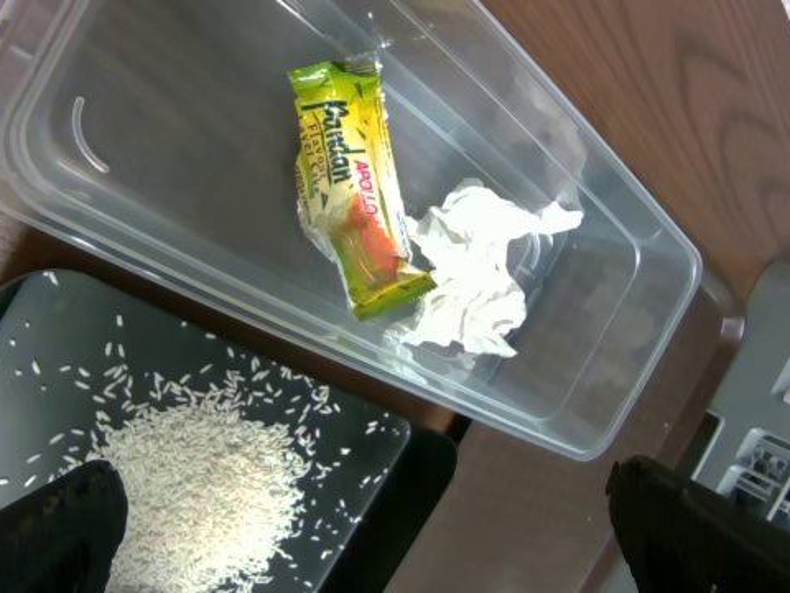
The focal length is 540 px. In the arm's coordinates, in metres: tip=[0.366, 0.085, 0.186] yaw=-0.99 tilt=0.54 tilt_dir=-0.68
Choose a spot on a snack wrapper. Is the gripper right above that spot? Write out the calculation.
Snack wrapper: pixel (353, 223)
Going straight down, the gripper lands at: (165, 266)
Error right in the image ≈ 0.091 m
Error up in the image ≈ 0.015 m
Image right, in the arm's axes = (cos(yaw), sin(yaw)) = (cos(-0.99), sin(-0.99)) = (0.549, -0.836)
Image up, in the arm's axes = (-sin(yaw), cos(yaw)) = (0.836, 0.549)
Move = error right · image right + error up · image up = 0.091 · (0.549, -0.836) + 0.015 · (0.836, 0.549) = (0.062, -0.068) m
Target = tip + move = (0.366, 0.085) + (0.062, -0.068) = (0.428, 0.017) m
Length of the move = √(0.062² + (-0.068)²) = 0.092 m
Lined up (within 0.02 m)? 0.092 ≥ 0.02, so no
